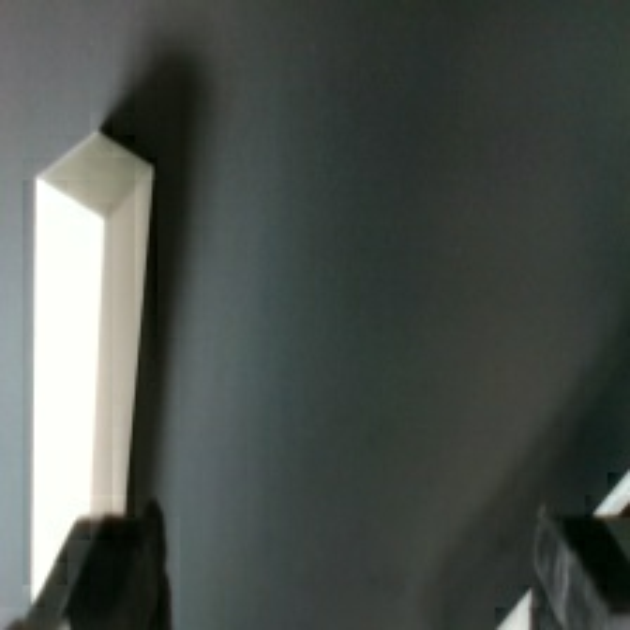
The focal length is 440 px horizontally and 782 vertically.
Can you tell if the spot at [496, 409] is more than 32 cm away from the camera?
no
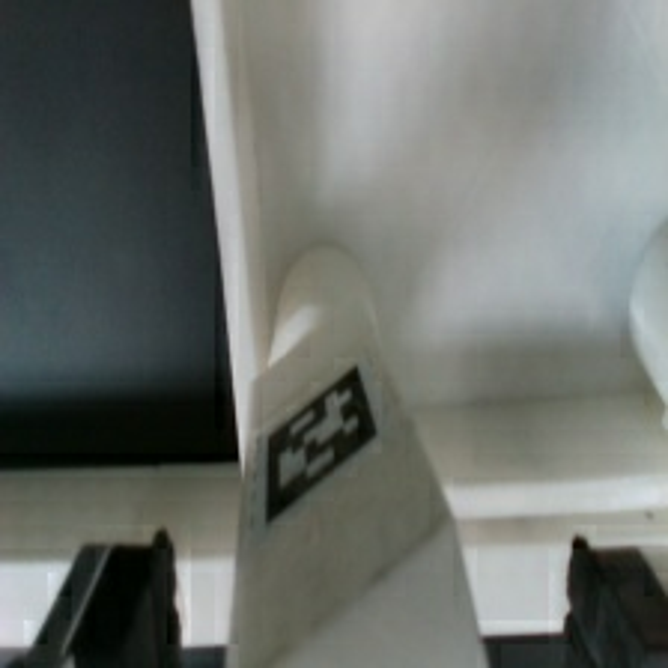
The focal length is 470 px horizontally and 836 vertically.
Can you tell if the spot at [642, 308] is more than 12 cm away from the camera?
yes
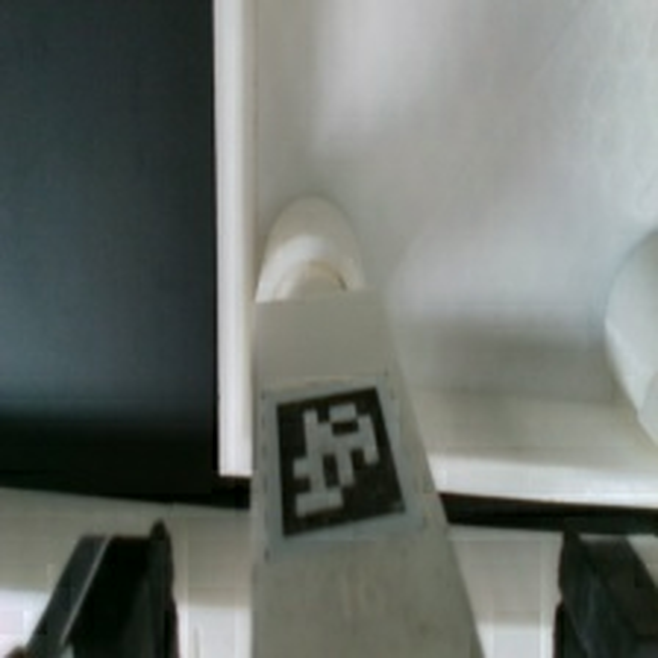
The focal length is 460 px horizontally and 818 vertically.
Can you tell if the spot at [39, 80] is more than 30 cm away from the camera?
no
